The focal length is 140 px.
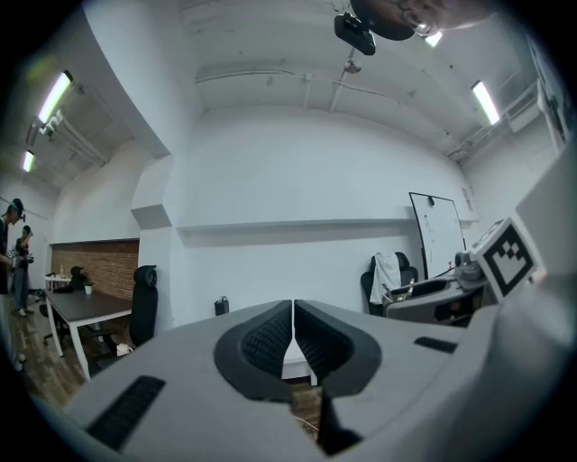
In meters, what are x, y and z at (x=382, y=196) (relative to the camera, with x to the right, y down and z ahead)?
(0.945, -0.348, 1.209)

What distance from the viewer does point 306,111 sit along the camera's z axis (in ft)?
4.715

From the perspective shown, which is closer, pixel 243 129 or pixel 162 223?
pixel 162 223

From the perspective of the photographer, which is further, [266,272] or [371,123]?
[371,123]

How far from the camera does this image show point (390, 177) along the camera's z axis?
129.4 centimetres

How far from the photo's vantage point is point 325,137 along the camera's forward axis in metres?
1.330

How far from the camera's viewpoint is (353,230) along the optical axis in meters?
1.276

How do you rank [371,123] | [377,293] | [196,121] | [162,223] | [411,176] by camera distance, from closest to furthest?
1. [162,223]
2. [377,293]
3. [196,121]
4. [411,176]
5. [371,123]

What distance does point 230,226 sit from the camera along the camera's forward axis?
107.3 centimetres

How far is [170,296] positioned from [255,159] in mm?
1356

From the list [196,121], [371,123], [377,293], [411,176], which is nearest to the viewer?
[377,293]

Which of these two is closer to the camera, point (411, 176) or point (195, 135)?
point (195, 135)

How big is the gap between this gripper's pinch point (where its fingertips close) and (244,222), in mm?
977

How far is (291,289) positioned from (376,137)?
214.0cm

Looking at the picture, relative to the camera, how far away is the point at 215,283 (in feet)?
3.332

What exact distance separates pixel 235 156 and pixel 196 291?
1.276 meters

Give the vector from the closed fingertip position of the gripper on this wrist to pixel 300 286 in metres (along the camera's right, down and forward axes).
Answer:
(0.083, 0.417, 0.978)

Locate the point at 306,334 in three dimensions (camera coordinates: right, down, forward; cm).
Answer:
(1.2, 7.8, 8.8)

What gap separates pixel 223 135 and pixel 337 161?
1.252 m

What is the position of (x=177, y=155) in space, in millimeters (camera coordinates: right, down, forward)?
(-1026, -682, 937)

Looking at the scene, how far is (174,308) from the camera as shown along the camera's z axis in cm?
77.2

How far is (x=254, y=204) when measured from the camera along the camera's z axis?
105.6 centimetres

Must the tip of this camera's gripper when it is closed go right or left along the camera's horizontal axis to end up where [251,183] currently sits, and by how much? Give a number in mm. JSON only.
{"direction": "left", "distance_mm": 329}

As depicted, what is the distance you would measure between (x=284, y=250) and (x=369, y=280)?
82.4 cm

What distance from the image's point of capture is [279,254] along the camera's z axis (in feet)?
3.749

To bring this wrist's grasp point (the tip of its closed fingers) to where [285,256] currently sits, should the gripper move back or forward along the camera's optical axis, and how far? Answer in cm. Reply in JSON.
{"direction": "forward", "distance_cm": 103.4}

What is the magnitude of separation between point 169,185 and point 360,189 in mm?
1690
